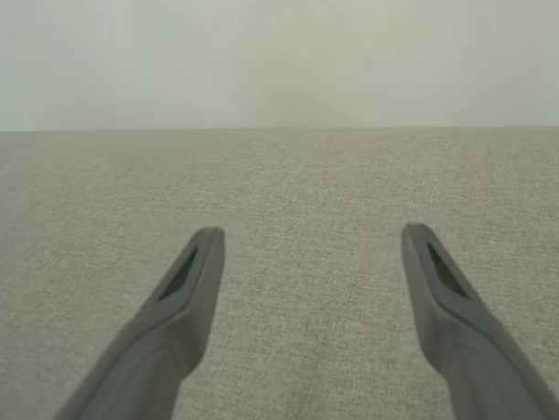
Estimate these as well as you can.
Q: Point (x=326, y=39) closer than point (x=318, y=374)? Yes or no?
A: No.
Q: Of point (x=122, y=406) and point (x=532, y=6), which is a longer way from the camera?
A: Point (x=532, y=6).
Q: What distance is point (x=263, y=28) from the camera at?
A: 53 centimetres.
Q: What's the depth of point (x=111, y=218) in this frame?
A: 29 centimetres.
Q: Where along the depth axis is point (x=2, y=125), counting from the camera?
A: 79 centimetres.
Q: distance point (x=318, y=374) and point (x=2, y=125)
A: 81 centimetres.
